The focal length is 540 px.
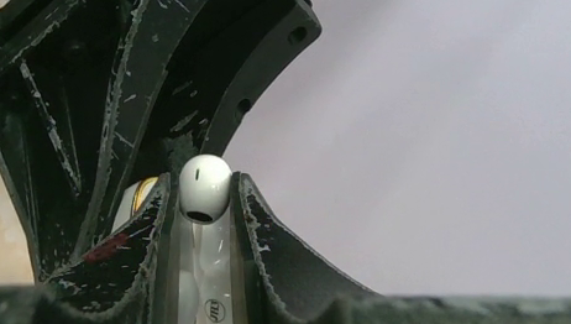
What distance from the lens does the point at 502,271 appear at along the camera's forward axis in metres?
0.55

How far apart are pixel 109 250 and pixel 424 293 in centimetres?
53.3

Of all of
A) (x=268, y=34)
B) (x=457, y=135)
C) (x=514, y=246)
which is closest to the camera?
(x=268, y=34)

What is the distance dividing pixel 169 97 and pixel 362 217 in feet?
1.56

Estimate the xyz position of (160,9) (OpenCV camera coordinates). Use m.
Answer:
(-0.035, -0.042, 0.142)

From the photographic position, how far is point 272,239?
0.331ft

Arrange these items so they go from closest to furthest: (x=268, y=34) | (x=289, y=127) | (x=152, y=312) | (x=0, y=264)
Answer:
(x=152, y=312) → (x=268, y=34) → (x=0, y=264) → (x=289, y=127)

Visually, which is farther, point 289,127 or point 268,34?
point 289,127

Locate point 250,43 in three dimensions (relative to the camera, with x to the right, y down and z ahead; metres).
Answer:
(-0.012, -0.040, 0.178)

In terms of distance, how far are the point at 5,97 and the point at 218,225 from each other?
0.09m

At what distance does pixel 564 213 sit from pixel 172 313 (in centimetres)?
50.8

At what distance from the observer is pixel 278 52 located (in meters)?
0.18

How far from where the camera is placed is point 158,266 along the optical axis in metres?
0.09

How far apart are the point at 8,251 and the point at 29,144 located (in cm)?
38.4

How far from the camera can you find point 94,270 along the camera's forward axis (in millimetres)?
82

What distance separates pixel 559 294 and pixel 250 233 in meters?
0.50

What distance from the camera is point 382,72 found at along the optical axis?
2.192 feet

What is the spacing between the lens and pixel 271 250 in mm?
95

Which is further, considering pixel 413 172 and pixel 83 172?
pixel 413 172

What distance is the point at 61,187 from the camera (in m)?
0.16

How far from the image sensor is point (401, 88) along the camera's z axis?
65.1cm

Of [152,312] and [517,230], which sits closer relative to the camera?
[152,312]

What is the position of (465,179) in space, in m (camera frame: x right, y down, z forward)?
(0.187, 0.017, 0.590)
